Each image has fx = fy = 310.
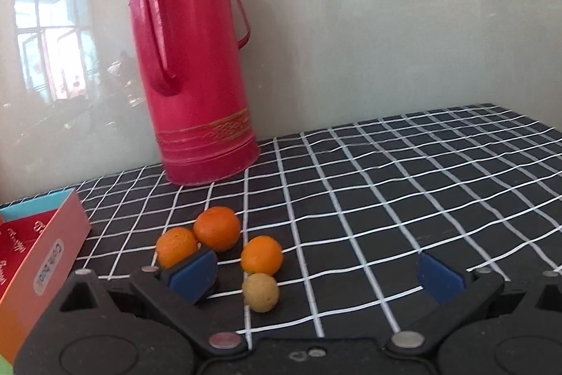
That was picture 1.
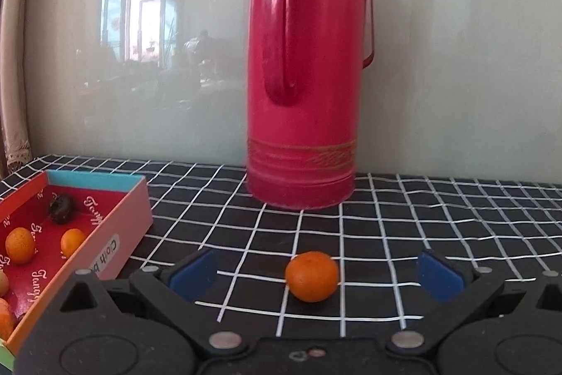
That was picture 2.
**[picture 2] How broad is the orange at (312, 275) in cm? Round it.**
Best guess: 4 cm.

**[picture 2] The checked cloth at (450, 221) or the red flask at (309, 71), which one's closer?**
The red flask is the nearer one.

